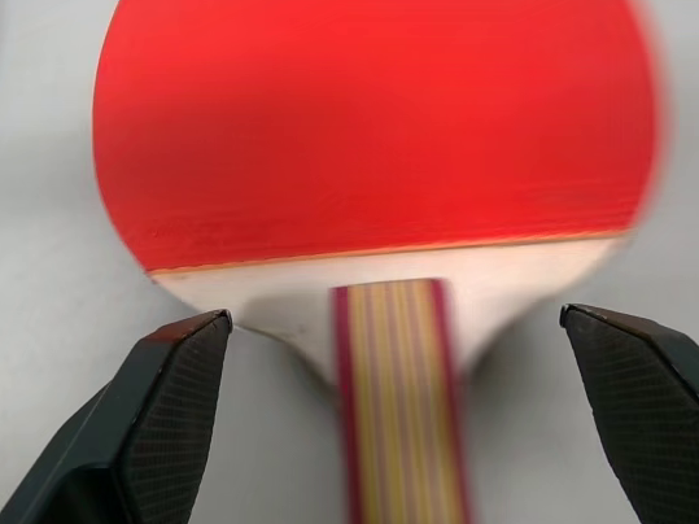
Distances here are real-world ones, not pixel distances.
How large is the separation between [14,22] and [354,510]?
7.29 inches

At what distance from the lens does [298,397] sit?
4.46 inches

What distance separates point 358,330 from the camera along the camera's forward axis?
0.106 metres

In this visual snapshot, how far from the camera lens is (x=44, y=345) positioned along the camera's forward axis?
0.131 metres

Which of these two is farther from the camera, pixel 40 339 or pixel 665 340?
pixel 40 339

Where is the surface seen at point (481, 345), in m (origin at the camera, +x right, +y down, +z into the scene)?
(0.028, 0.018, 0.106)

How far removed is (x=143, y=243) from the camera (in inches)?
4.73

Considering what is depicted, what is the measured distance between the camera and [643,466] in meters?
0.076

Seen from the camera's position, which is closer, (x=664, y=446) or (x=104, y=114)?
(x=664, y=446)

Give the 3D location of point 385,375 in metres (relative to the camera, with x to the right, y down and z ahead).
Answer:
(0.007, 0.022, 0.100)

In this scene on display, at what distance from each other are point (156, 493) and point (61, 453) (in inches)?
0.52

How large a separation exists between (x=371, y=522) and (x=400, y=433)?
0.016 m

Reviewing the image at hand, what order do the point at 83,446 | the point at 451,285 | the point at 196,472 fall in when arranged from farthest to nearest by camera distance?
1. the point at 451,285
2. the point at 196,472
3. the point at 83,446

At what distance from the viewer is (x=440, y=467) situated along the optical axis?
91 mm

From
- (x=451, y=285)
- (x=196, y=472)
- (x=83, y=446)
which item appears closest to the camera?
(x=83, y=446)

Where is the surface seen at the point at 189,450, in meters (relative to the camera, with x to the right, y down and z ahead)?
(-0.025, 0.029, 0.077)

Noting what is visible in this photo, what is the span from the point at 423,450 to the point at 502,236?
0.050 m

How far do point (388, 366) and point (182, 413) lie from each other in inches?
1.66

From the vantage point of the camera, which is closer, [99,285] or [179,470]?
[179,470]

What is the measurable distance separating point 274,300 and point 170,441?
0.047m

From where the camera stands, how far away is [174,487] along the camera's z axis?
0.071 meters

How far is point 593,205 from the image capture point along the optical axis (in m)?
0.114

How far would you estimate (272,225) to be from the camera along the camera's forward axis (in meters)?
0.117
